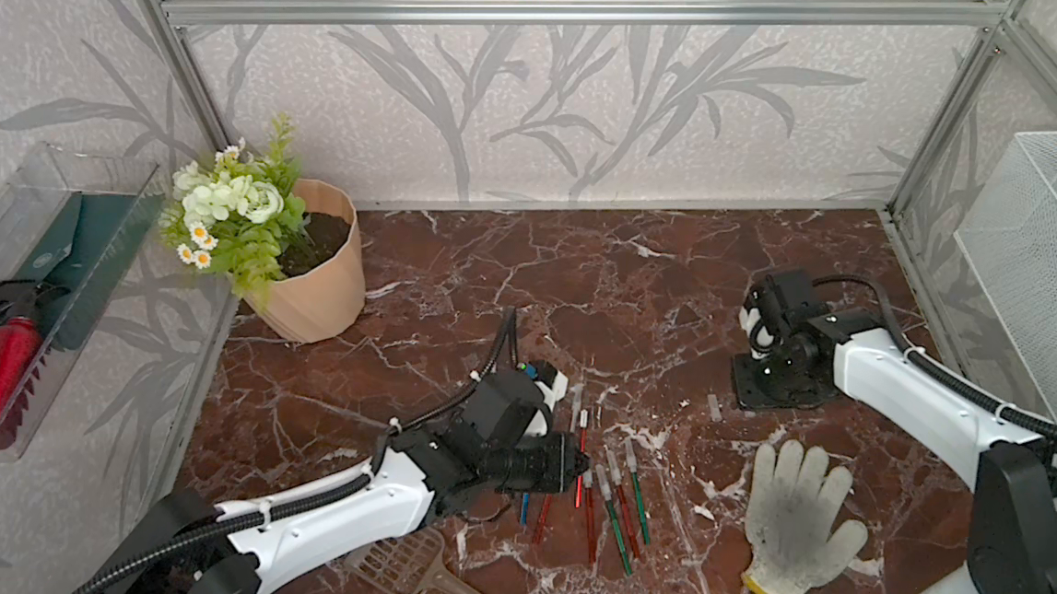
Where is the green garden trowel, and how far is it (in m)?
(79, 256), 0.729 m
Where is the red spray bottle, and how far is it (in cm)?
(4, 336), 61.9 cm
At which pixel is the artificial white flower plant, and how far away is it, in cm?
(237, 213), 80.4 cm
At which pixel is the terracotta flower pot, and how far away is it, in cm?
(320, 294), 91.8 cm
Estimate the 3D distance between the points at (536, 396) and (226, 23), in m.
0.74
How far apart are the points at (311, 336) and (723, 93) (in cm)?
75.5
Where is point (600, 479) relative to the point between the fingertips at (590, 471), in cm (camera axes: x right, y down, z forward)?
1.9, 3.5, 7.9
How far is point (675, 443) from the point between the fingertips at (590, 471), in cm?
17.5
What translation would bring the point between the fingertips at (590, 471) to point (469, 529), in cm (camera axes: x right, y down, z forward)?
-15.2, 8.7, 4.2
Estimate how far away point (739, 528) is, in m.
0.87
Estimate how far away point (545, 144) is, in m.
1.17
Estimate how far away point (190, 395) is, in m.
1.05
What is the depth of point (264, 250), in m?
0.82
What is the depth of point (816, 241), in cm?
118.6
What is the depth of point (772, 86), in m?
1.09
